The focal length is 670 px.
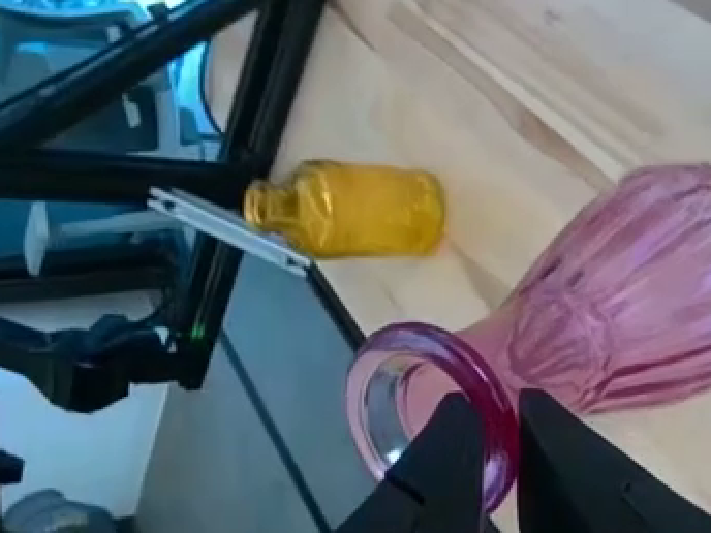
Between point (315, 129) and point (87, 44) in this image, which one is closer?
point (315, 129)

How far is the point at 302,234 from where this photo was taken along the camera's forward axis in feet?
1.411

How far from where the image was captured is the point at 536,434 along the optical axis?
0.273ft

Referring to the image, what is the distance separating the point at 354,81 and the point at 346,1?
0.066 m

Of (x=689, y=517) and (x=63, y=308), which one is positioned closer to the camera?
(x=689, y=517)

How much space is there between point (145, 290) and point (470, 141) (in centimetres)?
286.2

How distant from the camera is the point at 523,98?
1.331ft

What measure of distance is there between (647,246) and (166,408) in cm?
349.5

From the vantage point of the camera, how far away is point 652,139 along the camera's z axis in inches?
13.16

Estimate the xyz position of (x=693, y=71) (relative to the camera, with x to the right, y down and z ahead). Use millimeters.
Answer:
(165, -96, 315)

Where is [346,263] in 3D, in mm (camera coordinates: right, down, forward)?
(-6, -2, 566)

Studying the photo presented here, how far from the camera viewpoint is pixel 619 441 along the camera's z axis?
0.351m

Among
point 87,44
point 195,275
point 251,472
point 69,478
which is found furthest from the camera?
point 69,478

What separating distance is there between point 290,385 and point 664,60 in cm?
214.9

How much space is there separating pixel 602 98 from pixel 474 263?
5.32 inches

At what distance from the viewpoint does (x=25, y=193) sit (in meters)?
0.565

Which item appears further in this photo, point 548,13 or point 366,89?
point 366,89

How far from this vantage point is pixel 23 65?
6.138ft

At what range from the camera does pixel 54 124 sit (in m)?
0.546

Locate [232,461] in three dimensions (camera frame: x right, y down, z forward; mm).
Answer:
(-499, 808, 2794)

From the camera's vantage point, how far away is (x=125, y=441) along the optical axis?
3.391 metres

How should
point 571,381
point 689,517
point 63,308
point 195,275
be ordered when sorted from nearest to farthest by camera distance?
point 689,517, point 571,381, point 195,275, point 63,308

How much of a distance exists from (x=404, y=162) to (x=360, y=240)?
91 mm
